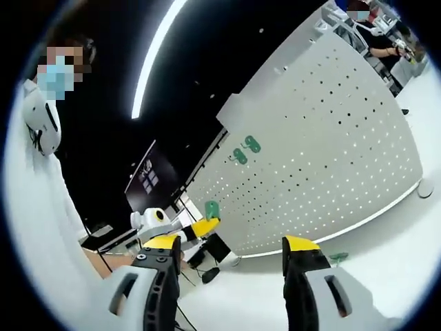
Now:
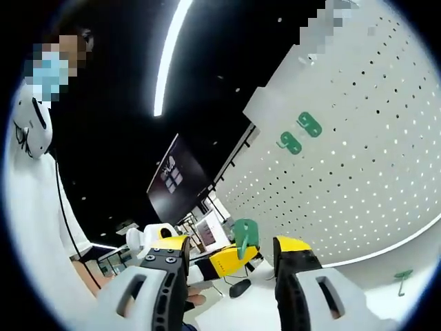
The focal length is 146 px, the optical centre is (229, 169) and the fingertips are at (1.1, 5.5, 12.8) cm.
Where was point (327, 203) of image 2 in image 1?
[289, 200]
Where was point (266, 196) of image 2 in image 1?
[235, 197]
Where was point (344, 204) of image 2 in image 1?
[303, 200]
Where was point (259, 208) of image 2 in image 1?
[229, 207]
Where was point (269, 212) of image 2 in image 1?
[237, 210]
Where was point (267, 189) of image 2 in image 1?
[236, 190]
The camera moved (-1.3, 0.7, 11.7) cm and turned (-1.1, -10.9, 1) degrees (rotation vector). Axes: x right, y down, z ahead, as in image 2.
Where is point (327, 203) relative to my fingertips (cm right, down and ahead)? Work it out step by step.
In image 1: (289, 200)
Lens distortion: too large to triangulate
Depth by eye ≈ 22.2 cm
Right of the camera ≈ 18.3 cm
Down from the camera ≈ 6.4 cm
Offset = (right, down, depth) - fingertips = (18.3, 6.4, 22.2) - (1.1, 5.5, 12.8) = (17.2, 0.9, 9.4) cm
Between the fingers? no
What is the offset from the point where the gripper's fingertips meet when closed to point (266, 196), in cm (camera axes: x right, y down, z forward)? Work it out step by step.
In image 1: (235, 197)
Lens distortion: small
Without the rotation = (235, 197) rotated by (1.1, 10.9, -1) degrees = (264, 194)
Disparity in x = 264 - 266 = -2 px, too small to triangulate
Depth by eye ≈ 33.7 cm
Right of the camera ≈ 8.8 cm
Down from the camera ≈ 6.6 cm
Offset = (right, down, depth) - fingertips = (8.8, 6.6, 33.7) - (1.1, 5.5, 12.8) = (7.7, 1.1, 20.9) cm
Between the fingers? no
